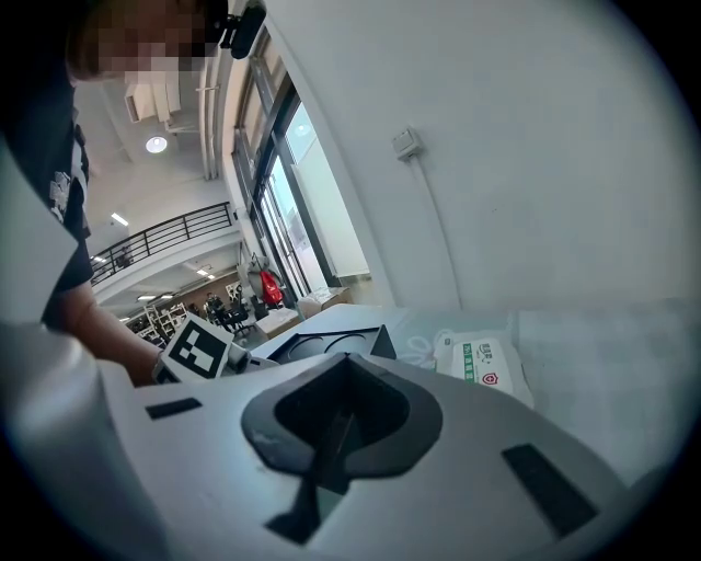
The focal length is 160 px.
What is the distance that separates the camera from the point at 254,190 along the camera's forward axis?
8.041 feet

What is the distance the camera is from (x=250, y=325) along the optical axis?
353.3 cm

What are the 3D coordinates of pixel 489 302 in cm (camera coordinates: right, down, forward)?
(44.7, 8.9, 43.7)

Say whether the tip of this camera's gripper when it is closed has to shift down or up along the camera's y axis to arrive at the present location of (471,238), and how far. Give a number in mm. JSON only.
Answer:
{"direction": "up", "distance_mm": 163}

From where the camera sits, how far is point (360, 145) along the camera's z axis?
561 mm

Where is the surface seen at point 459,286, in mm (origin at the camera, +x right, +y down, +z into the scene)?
(373, 38, 503)

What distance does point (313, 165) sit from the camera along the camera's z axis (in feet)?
4.356

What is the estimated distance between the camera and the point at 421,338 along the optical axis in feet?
1.107

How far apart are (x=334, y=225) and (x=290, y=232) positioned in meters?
0.992

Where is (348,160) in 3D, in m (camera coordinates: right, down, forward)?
(-0.005, -0.502, 0.638)

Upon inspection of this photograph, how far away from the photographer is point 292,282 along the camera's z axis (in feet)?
9.318

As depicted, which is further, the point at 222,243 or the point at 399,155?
the point at 222,243

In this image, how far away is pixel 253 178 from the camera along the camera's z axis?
223.2 cm

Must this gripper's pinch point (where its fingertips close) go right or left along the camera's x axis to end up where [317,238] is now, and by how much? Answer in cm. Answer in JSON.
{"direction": "left", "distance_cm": 33.9}

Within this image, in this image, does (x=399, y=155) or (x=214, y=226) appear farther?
(x=214, y=226)

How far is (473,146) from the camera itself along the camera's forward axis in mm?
310

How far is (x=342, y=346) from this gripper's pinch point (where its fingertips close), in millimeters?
209

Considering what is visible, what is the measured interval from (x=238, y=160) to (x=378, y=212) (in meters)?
4.479

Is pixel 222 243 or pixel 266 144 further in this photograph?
pixel 222 243

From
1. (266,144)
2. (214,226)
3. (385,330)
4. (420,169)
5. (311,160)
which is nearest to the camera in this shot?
(385,330)

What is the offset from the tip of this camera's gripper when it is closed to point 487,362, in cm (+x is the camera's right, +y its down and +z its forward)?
(16.9, 4.9, 4.1)

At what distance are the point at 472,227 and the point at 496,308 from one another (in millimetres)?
268

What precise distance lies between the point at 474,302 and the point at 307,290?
2228mm

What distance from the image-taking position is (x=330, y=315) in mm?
704

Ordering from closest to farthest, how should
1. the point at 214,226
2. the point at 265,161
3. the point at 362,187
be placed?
the point at 362,187 < the point at 265,161 < the point at 214,226

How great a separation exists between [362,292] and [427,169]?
145.3 cm

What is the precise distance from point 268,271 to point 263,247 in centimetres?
103.2
